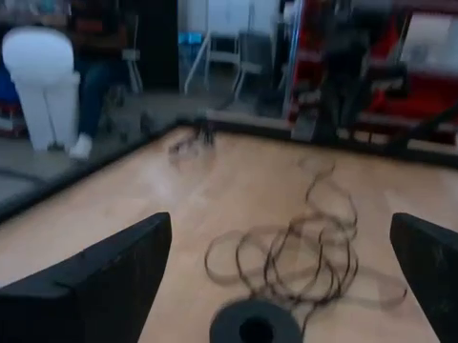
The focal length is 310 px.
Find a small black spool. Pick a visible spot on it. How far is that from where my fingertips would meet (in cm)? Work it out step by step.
Where the fingertips would meet: pixel (285, 228), depth: about 11.0 cm
Small black spool: pixel (251, 320), depth: about 23.4 cm
Forward = object depth - fingertip depth = 23.4 - 11.0 = 12.4 cm
Right of the fingertips: about -1.4 cm
Down from the fingertips: about 9.2 cm
Total distance = sqrt(forward^2 + right^2 + down^2) = sqrt(12.4^2 + (-1.4)^2 + 9.2^2) = 15.5 cm
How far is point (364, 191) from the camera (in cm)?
53.3
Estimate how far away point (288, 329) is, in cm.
22.9
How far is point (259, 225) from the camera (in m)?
0.411
